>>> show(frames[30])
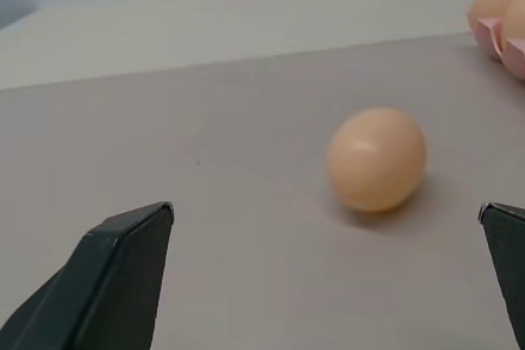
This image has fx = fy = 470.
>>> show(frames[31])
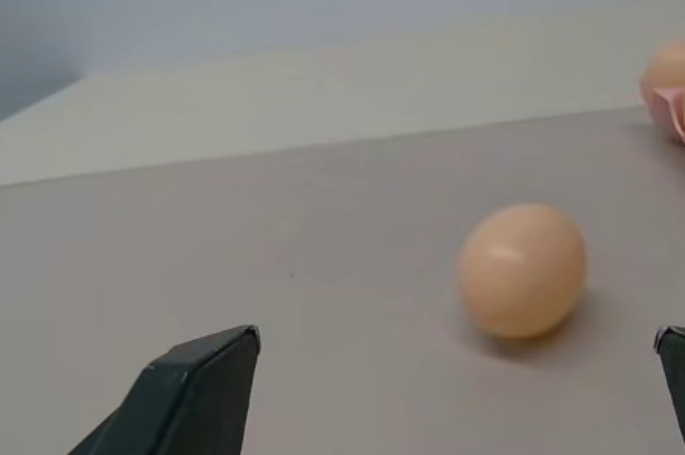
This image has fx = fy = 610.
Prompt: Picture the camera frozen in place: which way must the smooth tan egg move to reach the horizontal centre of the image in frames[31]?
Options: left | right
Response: left

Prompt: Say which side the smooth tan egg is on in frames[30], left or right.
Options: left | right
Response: right

